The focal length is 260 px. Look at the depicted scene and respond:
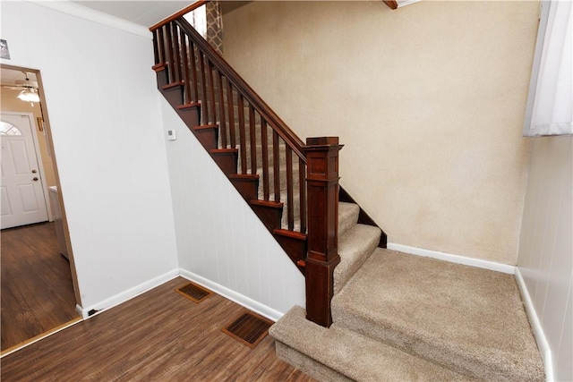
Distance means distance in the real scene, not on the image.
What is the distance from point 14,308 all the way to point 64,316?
0.58 metres

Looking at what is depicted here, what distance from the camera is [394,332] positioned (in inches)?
58.4

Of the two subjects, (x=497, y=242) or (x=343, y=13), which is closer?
(x=497, y=242)

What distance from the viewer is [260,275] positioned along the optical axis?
2.11m

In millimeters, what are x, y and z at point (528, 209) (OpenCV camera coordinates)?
(1666, 129, 1770)

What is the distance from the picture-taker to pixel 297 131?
291cm

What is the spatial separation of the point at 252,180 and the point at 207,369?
1.29 m

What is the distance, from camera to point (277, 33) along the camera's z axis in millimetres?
2877

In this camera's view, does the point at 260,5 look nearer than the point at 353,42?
No

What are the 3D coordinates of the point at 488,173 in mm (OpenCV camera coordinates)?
(1545, -137, 1969)

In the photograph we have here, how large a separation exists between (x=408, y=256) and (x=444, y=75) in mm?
1532

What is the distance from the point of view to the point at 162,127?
8.50 feet

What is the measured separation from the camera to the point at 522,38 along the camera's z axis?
175 cm

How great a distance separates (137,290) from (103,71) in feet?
6.55

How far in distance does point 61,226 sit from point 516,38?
4.78 meters

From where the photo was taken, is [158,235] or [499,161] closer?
[499,161]

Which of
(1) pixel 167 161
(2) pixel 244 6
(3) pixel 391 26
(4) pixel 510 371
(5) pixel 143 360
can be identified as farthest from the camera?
(2) pixel 244 6

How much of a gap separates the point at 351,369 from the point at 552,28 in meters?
1.90

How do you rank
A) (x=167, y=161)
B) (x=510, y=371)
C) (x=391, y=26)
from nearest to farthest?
(x=510, y=371) < (x=391, y=26) < (x=167, y=161)

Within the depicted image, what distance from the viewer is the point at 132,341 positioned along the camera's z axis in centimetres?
189

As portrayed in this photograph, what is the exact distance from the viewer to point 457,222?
2.13 meters

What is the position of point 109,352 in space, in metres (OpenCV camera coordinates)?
(-1.24, 1.13, 1.80)

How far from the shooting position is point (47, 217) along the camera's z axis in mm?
5242
